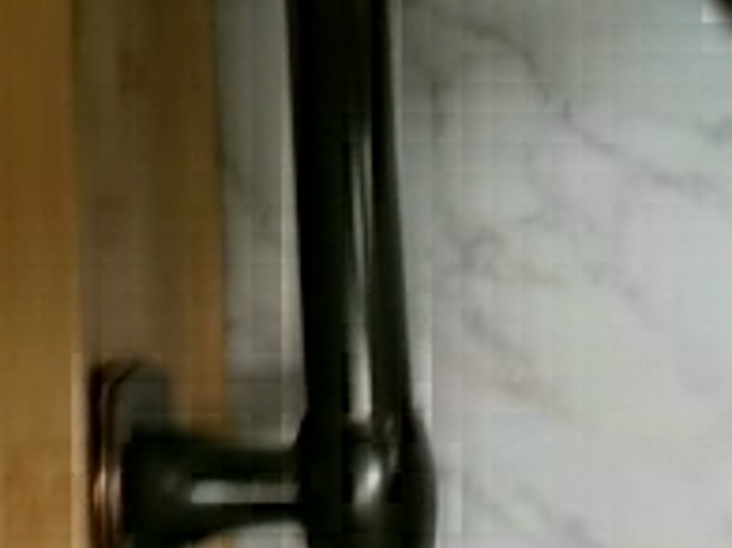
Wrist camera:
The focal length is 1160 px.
the point at (328,178) depth estimate	0.230 m
depth margin the point at (249,152) over the point at (125,302)	0.078 m
the point at (610,152) ↔ the point at (249,152) distance	0.097 m
the point at (212,125) depth value	0.316 m
the point at (125,302) → the point at (471,69) length	0.125 m
viewer distance to the point at (444,508)	0.319 m
